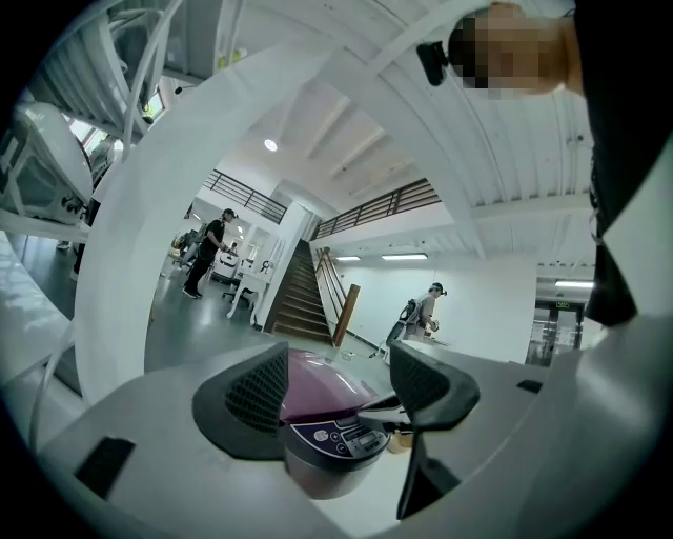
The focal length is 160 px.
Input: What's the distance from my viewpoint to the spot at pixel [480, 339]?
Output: 2.01 m
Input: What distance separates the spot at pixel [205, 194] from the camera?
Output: 4.58 m
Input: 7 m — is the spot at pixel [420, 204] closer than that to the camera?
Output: yes
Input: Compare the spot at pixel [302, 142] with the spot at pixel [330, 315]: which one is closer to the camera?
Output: the spot at pixel [330, 315]
